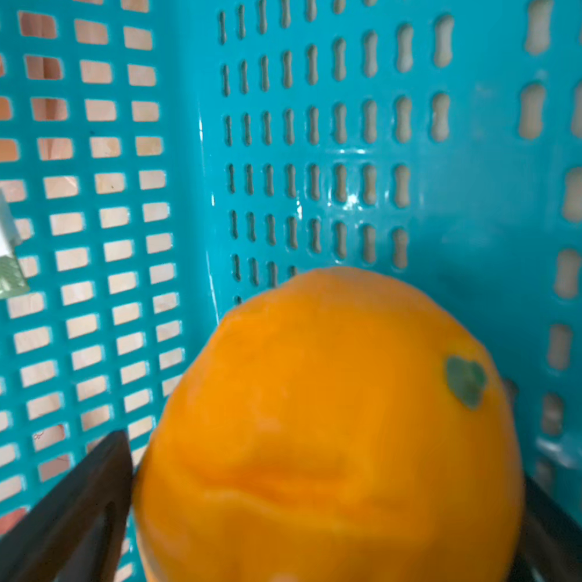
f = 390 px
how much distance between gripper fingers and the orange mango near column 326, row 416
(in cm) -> 4.1 cm
